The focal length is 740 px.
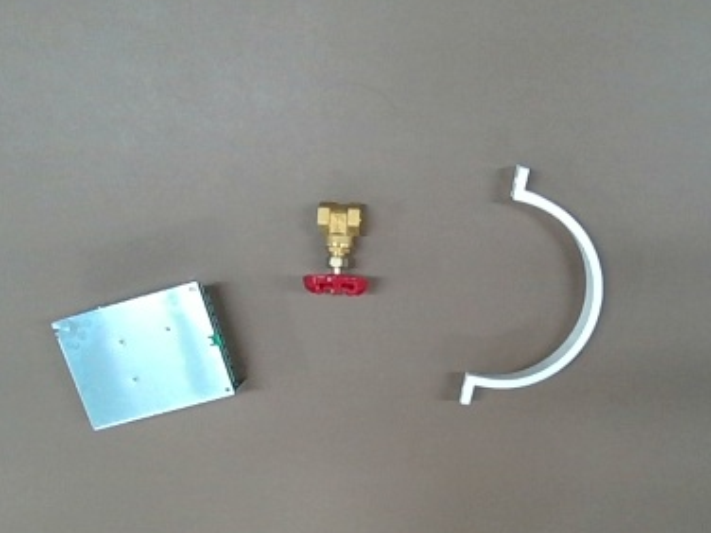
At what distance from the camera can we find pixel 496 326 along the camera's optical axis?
2.013ft

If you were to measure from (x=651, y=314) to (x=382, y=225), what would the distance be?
0.773 ft

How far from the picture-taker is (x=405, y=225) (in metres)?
0.609

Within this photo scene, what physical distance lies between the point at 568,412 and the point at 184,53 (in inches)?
17.12

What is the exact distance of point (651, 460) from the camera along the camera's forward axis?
2.029ft

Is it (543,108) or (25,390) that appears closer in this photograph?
(543,108)

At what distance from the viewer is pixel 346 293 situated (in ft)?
1.920

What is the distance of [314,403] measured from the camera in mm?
639

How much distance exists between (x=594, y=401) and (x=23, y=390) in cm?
50.6

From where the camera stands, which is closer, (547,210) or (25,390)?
(547,210)

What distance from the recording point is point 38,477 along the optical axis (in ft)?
2.208

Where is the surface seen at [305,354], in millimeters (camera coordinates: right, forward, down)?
(-43, 633, 77)

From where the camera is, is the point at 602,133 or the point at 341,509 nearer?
the point at 602,133

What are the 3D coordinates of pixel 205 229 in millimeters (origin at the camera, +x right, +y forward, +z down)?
(-125, 625, -30)

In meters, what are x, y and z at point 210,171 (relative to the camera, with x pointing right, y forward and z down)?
(-0.118, 0.617, -0.077)

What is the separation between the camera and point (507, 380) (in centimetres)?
59.6

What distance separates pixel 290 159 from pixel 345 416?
0.737 feet

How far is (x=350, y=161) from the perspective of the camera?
1.986 feet

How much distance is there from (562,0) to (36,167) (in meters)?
0.444

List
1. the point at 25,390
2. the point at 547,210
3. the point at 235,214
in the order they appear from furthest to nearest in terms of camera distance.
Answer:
the point at 25,390, the point at 235,214, the point at 547,210

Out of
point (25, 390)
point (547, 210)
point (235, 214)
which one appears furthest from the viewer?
point (25, 390)

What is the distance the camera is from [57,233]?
0.636m

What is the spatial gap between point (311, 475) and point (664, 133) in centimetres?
41.4
